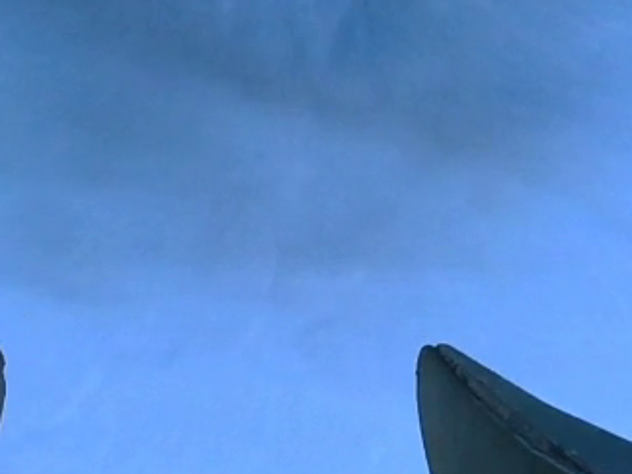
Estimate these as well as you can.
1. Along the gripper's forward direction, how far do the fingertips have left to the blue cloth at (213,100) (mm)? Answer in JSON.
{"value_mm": 46}
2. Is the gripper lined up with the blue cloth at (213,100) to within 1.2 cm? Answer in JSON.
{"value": false}
